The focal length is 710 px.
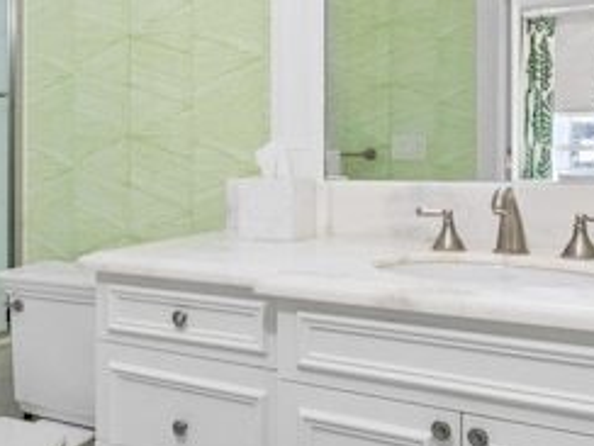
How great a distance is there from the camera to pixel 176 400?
4.27 ft

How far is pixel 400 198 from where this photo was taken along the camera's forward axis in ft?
5.43

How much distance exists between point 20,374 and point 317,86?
1.09m

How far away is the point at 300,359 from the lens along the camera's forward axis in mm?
1174

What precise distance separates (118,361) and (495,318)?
2.36 feet

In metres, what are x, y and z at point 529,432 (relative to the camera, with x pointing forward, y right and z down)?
(1.02, 0.30, 0.28)

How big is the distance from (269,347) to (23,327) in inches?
37.2

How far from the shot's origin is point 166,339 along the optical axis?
51.3 inches

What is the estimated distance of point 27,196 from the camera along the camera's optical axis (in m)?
2.20

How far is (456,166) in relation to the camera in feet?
5.30

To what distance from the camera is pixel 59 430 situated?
1696 mm

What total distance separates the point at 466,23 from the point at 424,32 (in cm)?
9

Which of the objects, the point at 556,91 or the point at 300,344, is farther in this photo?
the point at 556,91

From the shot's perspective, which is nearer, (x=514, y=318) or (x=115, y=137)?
(x=514, y=318)

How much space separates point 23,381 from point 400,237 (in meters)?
1.06

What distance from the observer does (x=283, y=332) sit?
3.89 feet

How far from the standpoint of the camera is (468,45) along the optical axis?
160 cm

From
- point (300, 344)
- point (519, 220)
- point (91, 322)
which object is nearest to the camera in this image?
point (300, 344)

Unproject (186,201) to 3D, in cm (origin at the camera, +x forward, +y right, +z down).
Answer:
(192, -31, -6)

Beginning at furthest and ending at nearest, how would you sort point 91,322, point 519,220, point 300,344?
point 91,322 → point 519,220 → point 300,344

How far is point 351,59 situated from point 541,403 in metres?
0.97

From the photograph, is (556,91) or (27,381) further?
(27,381)

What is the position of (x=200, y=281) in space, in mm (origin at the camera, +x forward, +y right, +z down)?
(1240, -172, 99)
